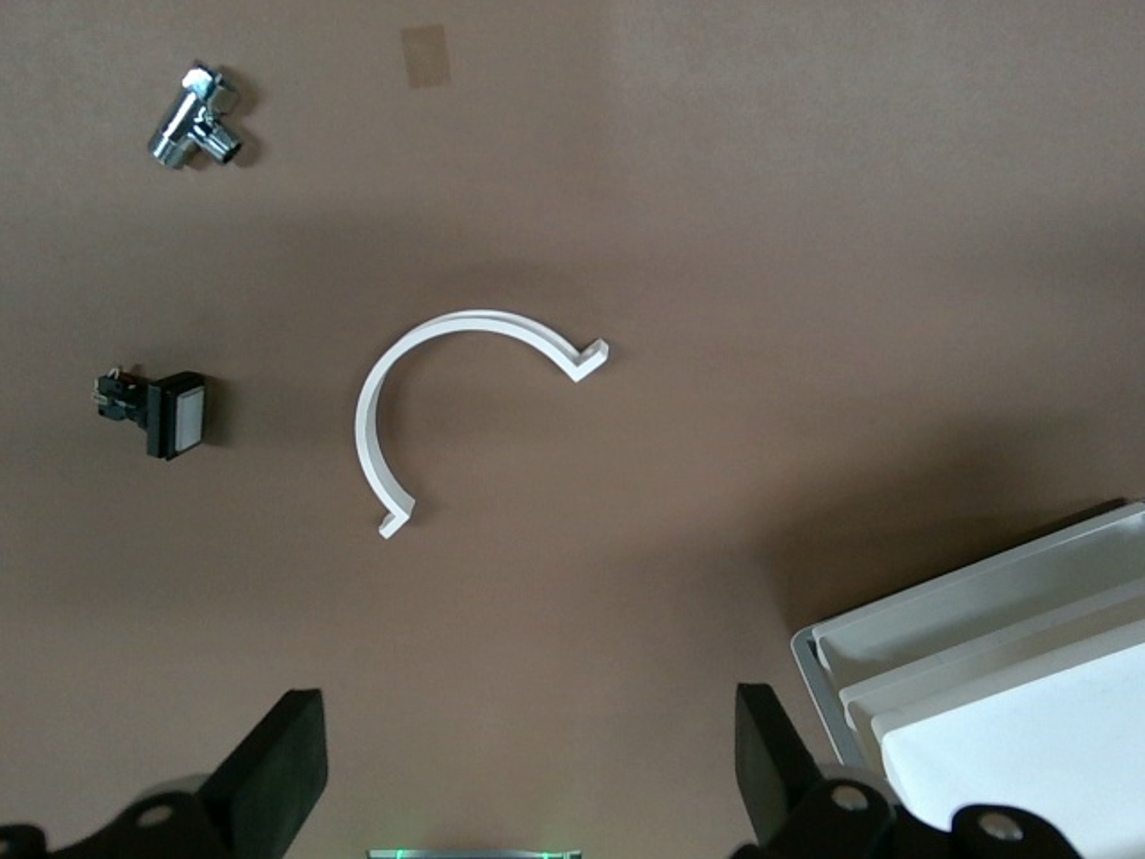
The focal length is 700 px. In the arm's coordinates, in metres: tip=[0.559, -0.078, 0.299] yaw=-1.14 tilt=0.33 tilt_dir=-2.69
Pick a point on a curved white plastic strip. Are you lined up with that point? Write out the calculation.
Curved white plastic strip: at (514, 326)
Going straight down, the gripper lands at: (554, 353)
Error right in the image ~ -0.025 m
Error up in the image ~ 0.016 m
Image right, in the arm's axes = (cos(yaw), sin(yaw)) = (cos(-1.14), sin(-1.14)) = (0.418, -0.909)
Image up, in the arm's axes = (-sin(yaw), cos(yaw)) = (0.909, 0.418)
Move = error right * image right + error up * image up = -0.025 * (0.418, -0.909) + 0.016 * (0.909, 0.418) = (0.004, 0.029) m
New position = tip + move = (0.559, -0.078) + (0.004, 0.029) = (0.563, -0.049) m
Length of the move = sqrt(0.004**2 + 0.029**2) = 0.029 m
Lined up (within 0.02 m)? 0.029 >= 0.02, so no
